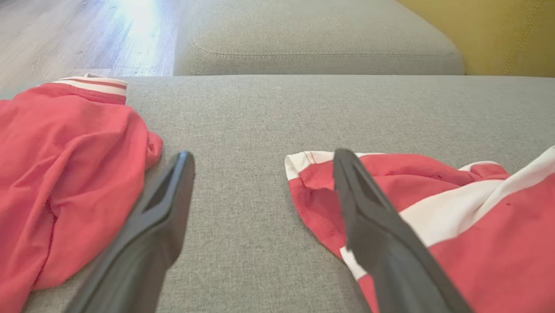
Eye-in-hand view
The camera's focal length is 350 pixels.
Input: Could you estimate how far the spot at pixel (371, 236) is from the camera (cm)? Tell me briefly.
Output: Roughly 8.0 centimeters.
Input: Measure the spot at pixel (533, 112) to the spot at pixel (539, 94), straight line. Report lengths in cm. Tell me briefly.
Output: approx 7.5 centimeters
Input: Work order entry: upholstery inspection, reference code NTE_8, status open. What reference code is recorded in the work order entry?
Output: The recorded reference code is NTE_8.
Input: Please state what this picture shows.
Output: The picture shows a gripper positioned above a grey upholstered surface on which red and white garments are lying.
Input: Can you measure the spot at pixel (371, 236) to the pale wooden floor at (16, 21) (cm)? Tell me briefly.
Output: Roughly 193.7 centimeters.
Input: Compare the depth of the pale wooden floor at (16, 21) and the spot at pixel (275, 246); which is closer to the camera? Tell me briefly.
Output: The spot at pixel (275, 246), it seems.
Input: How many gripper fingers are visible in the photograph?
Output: Two gripper fingers are visible.
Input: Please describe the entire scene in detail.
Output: Two pieces of red fabric with white trim lie on a grey upholstered surface, one on the left and one on the right. Two dark gripper fingers extend into the view from the bottom. In the background are another grey cushioned section, a yellowish upholstered area on the right and a pale wooden floor on the left.
